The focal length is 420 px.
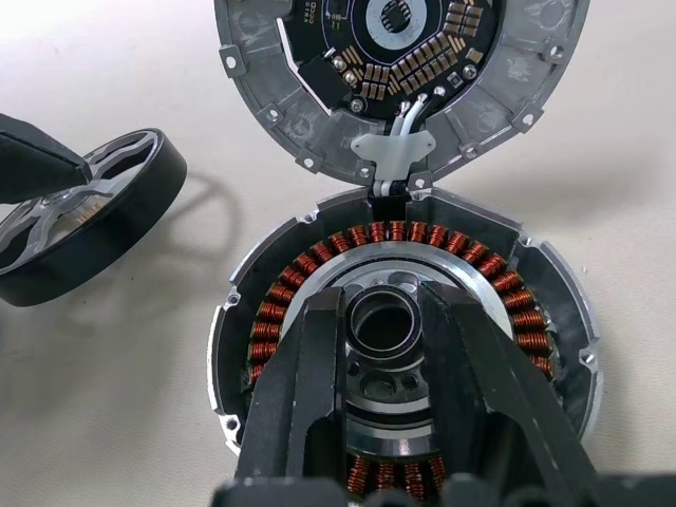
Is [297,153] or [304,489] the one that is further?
[297,153]

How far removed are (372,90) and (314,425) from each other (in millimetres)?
89

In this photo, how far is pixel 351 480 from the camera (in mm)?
89

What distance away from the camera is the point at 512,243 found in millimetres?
108

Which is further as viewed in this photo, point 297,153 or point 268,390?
point 297,153

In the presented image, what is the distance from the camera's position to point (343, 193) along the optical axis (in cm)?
12.6

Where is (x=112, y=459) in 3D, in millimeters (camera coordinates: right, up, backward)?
(-67, -63, -125)

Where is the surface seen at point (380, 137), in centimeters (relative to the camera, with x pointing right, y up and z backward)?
(1.3, 3.2, -11.7)

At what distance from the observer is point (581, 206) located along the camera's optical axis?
0.152 meters

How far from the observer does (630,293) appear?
129 millimetres

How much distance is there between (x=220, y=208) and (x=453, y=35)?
121 millimetres

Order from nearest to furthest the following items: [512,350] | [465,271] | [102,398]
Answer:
[512,350]
[465,271]
[102,398]

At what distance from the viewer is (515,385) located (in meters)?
0.065

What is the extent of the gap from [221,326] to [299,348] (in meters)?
0.046

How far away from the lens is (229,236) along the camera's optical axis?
0.176 m

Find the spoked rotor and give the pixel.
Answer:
[90,210]

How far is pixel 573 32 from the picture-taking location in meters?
0.101

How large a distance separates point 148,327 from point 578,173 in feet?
0.573
